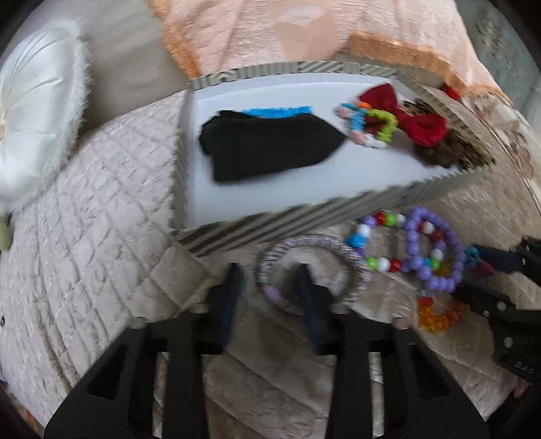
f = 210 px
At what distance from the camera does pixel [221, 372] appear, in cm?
~9.3 cm
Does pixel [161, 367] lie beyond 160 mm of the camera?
No
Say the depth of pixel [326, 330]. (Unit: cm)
~7.0 cm
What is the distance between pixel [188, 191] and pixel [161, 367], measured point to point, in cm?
~12.3 cm
